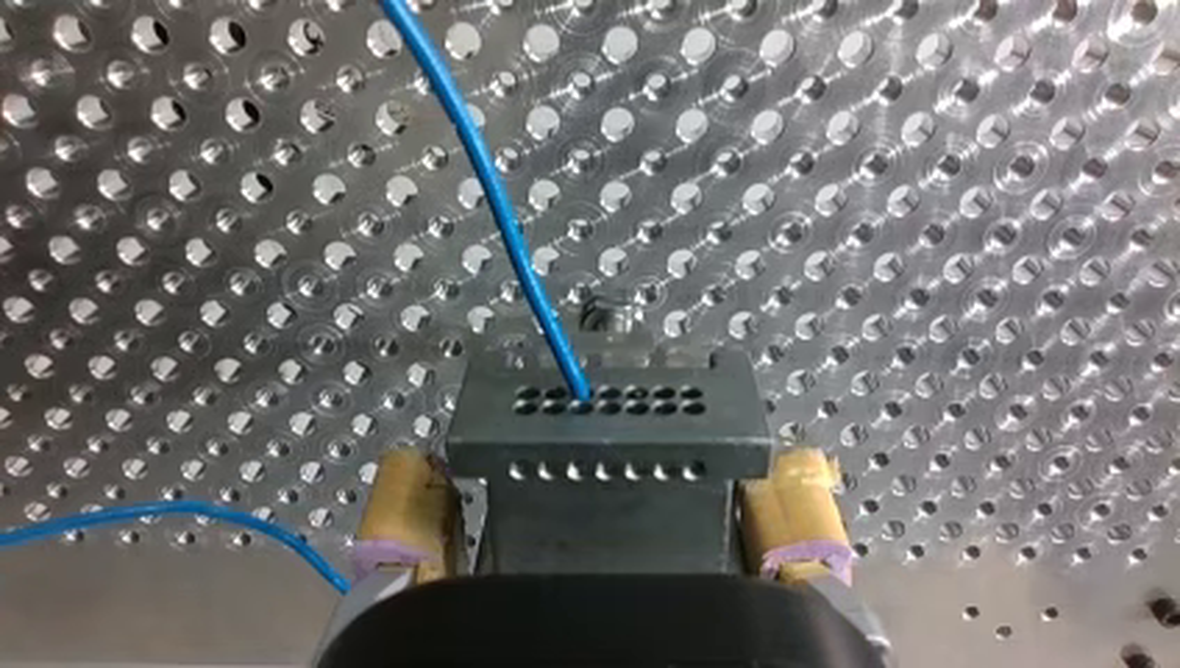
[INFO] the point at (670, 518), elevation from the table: 5.1 inches.
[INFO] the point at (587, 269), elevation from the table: 0.0 inches.
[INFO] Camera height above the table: 8.9 inches.
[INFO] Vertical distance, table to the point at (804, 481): 4.9 inches.
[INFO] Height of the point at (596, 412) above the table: 4.8 inches.
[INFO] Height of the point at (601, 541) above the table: 5.1 inches.
